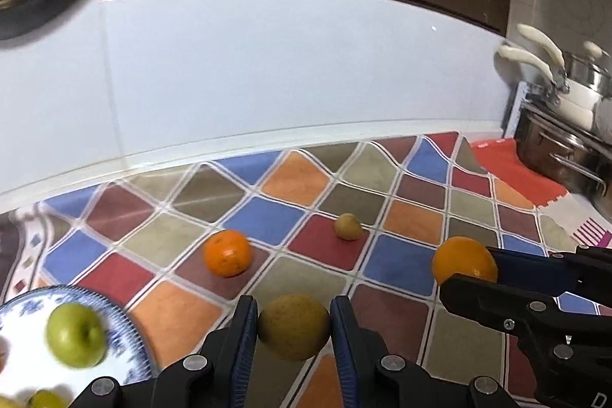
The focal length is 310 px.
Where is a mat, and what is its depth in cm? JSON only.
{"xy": [328, 399], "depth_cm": 18.4}
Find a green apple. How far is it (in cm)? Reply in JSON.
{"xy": [76, 334], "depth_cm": 16.3}
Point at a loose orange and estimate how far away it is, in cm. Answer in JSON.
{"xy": [227, 252], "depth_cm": 25.2}
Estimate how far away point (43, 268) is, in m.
0.255
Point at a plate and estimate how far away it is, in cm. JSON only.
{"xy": [129, 333], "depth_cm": 20.0}
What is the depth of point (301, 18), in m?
0.306
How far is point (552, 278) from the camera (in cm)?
11.5
